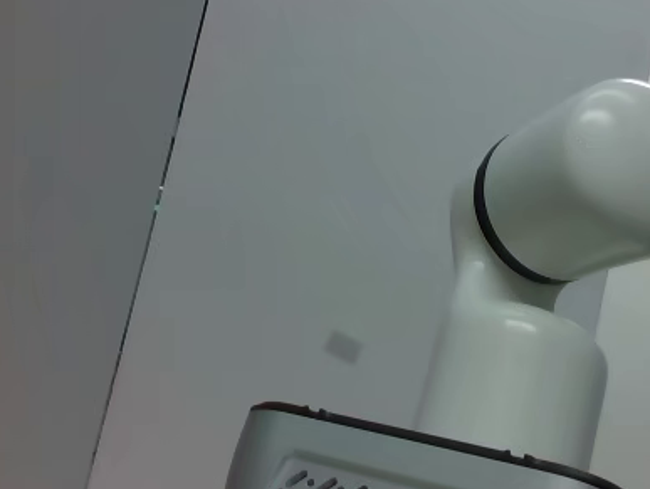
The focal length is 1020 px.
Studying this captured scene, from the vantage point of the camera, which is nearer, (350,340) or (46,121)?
(46,121)

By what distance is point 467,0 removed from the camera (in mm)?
901

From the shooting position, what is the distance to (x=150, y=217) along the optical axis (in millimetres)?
924

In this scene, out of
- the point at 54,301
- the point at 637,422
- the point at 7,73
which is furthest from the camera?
the point at 637,422

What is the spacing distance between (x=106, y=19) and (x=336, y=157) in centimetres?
23.3

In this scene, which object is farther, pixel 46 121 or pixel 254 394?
pixel 254 394

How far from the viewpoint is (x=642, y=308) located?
2.639 meters

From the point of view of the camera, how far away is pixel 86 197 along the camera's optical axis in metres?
0.808

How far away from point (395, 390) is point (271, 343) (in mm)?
116

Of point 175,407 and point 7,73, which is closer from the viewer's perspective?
point 7,73

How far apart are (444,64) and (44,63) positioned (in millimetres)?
351

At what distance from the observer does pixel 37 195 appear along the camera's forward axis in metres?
0.742

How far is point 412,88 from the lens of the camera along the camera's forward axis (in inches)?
35.40

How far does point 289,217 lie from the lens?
35.63 inches

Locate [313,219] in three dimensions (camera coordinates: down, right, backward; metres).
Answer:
(-0.022, -0.010, -0.901)

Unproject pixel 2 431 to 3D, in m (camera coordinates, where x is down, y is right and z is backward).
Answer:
(0.138, -0.238, -0.755)

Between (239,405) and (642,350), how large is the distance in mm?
1952

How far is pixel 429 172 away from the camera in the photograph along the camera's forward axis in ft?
2.907

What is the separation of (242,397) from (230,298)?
88 mm

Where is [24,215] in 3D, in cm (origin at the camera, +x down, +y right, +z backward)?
(-2.0, -21.5, -73.0)

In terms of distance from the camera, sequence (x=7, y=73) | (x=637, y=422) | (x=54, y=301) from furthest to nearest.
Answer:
1. (x=637, y=422)
2. (x=54, y=301)
3. (x=7, y=73)

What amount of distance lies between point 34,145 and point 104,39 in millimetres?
116

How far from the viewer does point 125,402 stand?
910 millimetres
